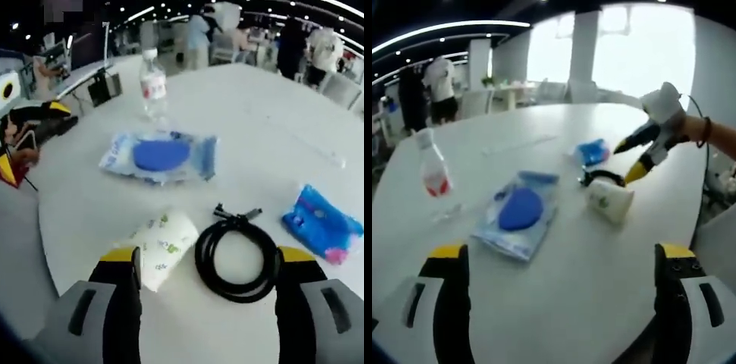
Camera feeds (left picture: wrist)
I'd like the distance from the camera to the white tabletop at pixel <280, 144>.
A) 285 mm
B) 612 mm
A
What is the distance between the blue disc at pixel <160, 157> and the upright bottle at pixel <154, 85>, measured point to point?
A) 83 mm
B) 41 mm
C) 167 mm
C
Depth of the upright bottle at pixel <154, 85> from the viewer?
A) 587 mm
B) 300 mm
C) 1148 mm
B
What depth does the camera see the blue disc at pixel <160, 157> at?
A) 278 mm
B) 414 mm
A
what depth is the white printed roll at pixel <160, 244> at
A) 447 mm
B) 144 mm
C) 210 mm
D) 307 mm
B
what is distance of the blue packet at pixel <320, 224> to the camera
A) 754 mm
B) 345 mm
C) 1648 mm
D) 158 mm
D
How far is the spot at <124, 96> from where the picture was taken?
A) 1152 mm
B) 245 mm
C) 531 mm
D) 2499 mm
C
The white tabletop at pixel <280, 144> and the blue packet at pixel <320, 224>: distance?
A) 191 mm
B) 303 mm
A
